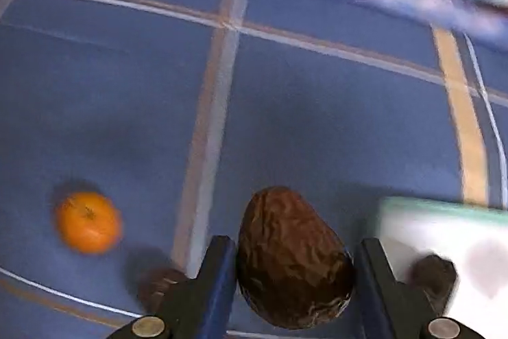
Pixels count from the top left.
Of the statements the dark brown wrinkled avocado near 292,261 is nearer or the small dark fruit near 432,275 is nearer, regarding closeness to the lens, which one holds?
The dark brown wrinkled avocado is nearer.
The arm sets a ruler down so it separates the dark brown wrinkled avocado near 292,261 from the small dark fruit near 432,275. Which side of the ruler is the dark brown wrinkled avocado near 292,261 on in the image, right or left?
Left.
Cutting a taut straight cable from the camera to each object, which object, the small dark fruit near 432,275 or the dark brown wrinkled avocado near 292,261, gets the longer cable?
The small dark fruit.
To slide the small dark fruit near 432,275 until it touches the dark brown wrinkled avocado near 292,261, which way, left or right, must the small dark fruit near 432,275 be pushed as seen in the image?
Left.
